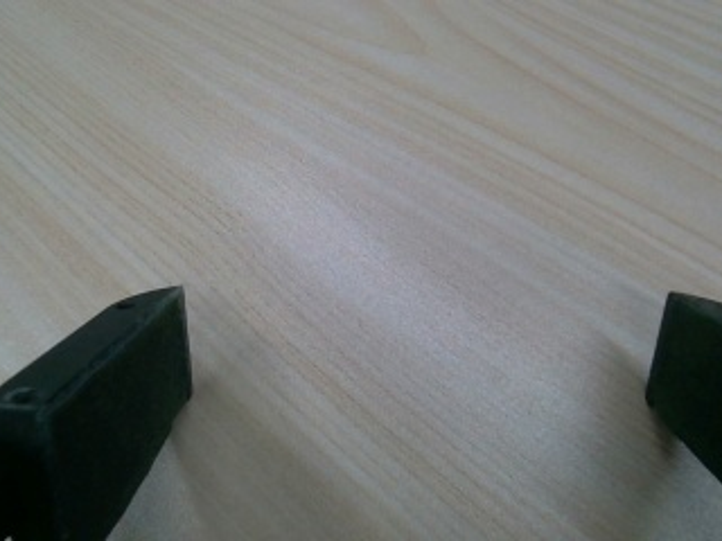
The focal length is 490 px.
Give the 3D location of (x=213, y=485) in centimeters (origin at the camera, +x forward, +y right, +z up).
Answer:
(9.0, -2.7, -4.0)

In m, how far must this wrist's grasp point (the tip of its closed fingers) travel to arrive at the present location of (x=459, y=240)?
0.018

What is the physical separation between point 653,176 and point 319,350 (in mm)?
94

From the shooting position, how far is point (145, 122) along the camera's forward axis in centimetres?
13.2

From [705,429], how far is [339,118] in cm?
10.5

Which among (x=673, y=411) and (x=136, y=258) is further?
(x=136, y=258)

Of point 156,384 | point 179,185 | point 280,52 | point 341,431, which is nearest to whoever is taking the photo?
point 156,384

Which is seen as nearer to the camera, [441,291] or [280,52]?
[441,291]

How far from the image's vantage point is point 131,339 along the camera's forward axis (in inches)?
2.65

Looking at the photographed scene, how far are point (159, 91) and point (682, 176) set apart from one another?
0.141 metres

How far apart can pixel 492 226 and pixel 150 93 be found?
3.96 inches

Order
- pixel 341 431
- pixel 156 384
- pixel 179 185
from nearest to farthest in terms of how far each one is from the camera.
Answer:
pixel 156 384, pixel 341 431, pixel 179 185

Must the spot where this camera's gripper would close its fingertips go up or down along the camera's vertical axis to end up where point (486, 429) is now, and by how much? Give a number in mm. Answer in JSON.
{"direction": "down", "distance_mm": 24}

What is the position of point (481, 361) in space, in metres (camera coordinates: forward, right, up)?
(0.100, 0.025, -0.019)

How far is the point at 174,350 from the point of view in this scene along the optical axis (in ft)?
0.260

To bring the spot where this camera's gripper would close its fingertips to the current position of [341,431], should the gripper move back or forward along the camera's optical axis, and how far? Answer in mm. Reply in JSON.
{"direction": "back", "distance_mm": 18}

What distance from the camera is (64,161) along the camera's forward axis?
0.127 metres

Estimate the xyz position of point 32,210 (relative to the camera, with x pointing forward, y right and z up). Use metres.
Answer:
(0.119, -0.079, 0.015)

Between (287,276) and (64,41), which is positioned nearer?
(287,276)

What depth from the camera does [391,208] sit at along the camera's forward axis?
0.388 feet

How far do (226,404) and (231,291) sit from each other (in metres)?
0.025

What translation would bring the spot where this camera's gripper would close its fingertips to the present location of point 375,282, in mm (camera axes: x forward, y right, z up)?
(-3, -7, 4)

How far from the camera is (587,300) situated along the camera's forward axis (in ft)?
0.349

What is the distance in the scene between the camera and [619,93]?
0.445ft

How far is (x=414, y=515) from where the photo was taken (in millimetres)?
87

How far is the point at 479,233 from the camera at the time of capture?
0.377 ft

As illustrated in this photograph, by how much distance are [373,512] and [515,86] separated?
11.5 cm
